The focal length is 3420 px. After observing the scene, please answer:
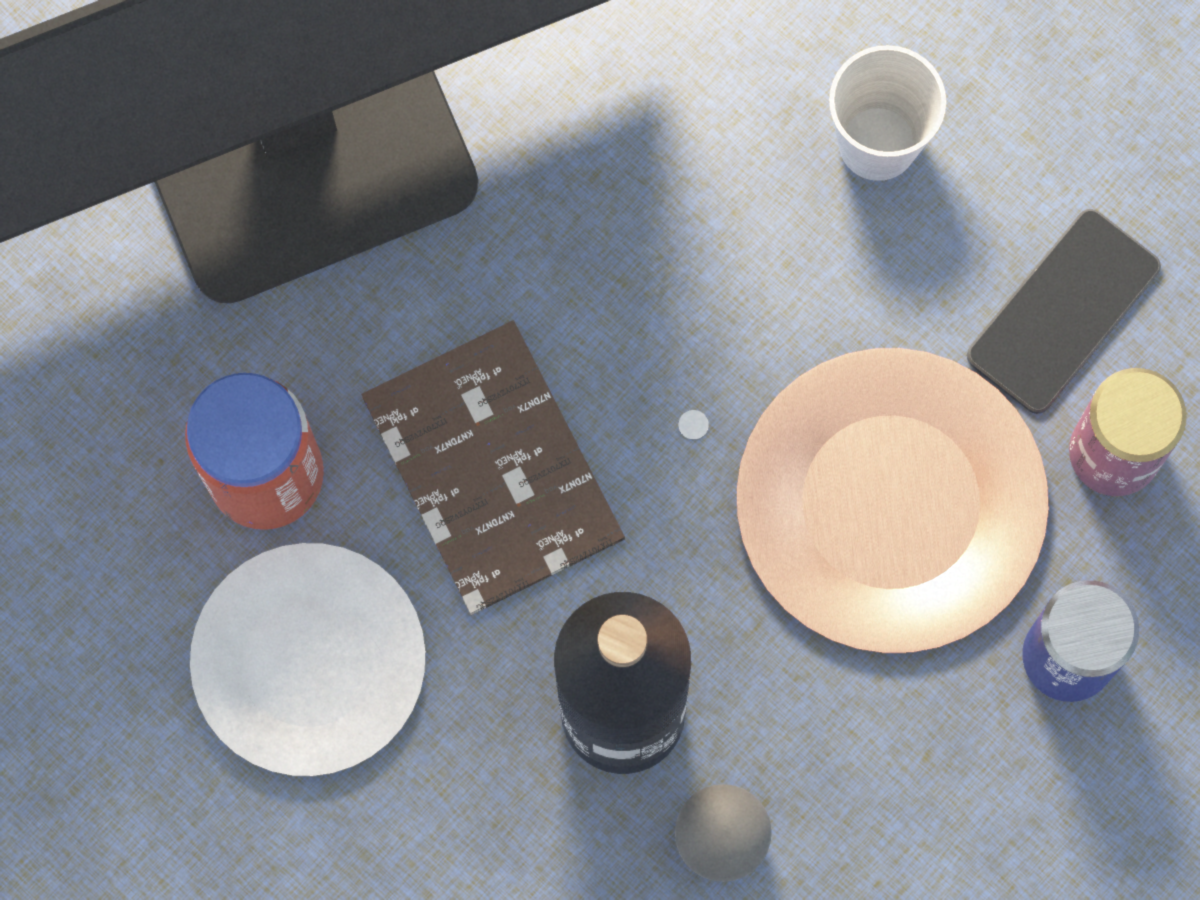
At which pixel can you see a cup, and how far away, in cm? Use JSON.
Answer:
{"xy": [885, 110], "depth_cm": 250.4}

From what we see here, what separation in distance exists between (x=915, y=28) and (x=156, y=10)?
25.51 inches

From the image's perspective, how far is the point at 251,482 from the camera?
2.301m

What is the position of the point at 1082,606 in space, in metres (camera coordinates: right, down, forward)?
(0.325, 0.105, 2.303)

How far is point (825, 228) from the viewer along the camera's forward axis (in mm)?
2489

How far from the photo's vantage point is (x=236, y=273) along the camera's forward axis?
2.475 m

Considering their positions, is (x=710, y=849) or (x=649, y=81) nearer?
(x=710, y=849)

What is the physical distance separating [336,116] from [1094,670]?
0.686 metres

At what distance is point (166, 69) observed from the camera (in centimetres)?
222.1

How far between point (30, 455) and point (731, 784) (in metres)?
0.555

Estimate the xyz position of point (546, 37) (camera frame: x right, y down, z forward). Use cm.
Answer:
(-3.9, -30.4, 252.3)

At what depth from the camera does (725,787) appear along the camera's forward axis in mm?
2352

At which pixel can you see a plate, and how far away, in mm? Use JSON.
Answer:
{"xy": [307, 659], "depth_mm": 2418}

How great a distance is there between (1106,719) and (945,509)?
0.612 feet

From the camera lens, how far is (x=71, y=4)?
2.532 metres

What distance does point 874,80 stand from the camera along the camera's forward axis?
246.1 centimetres

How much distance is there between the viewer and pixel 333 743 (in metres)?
2.398
